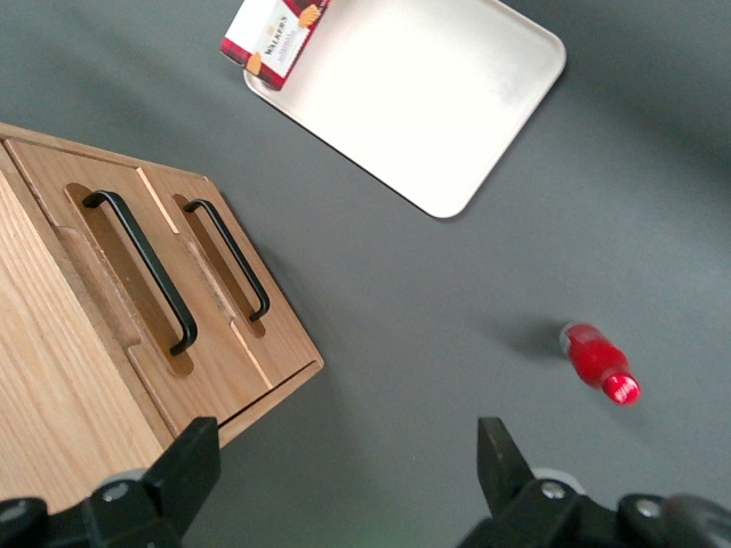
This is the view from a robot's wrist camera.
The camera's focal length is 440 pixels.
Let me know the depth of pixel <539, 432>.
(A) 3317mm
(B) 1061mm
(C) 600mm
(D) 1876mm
C
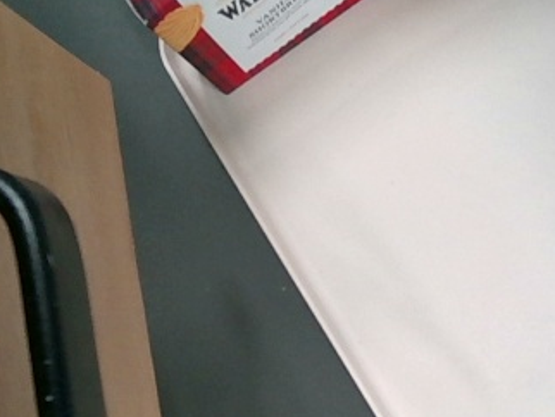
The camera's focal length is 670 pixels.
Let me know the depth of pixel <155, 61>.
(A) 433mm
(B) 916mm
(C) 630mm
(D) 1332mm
A
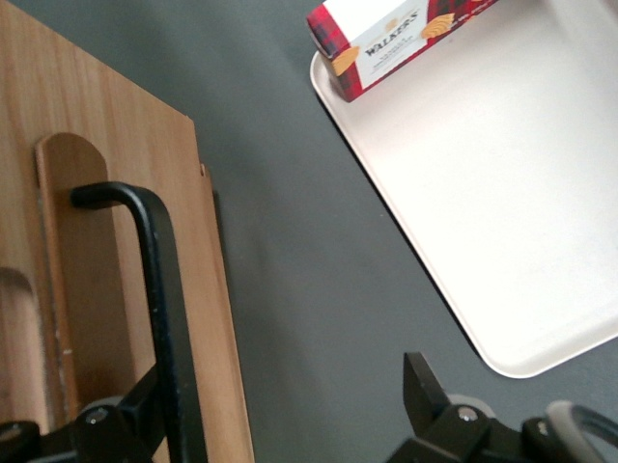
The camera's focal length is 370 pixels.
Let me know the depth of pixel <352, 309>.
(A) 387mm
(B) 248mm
A
